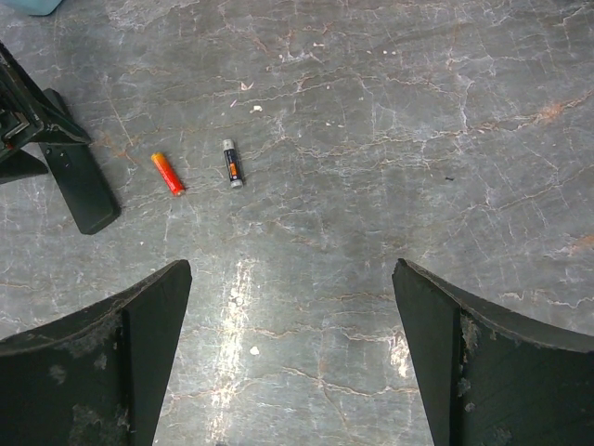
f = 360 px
Query: What lateral offset do the fingertips have to make up to be aligned with the dark battery at (232, 160)? (Unit: mm)
Result: Left 48mm
Query: Does the TCP fall short of the dark battery at (232, 160) after 60mm along its heading? Answer yes or no.
Result: Yes
Query: left/right distance from the fingertips to the red-orange battery at (163, 167)
(Unit: mm)
Result: Left 110mm
Query: If the hand keeps moving straight where it points, how far until the fingertips are level with the red-orange battery at (163, 167)? (Unit: mm)
Result: About 158mm
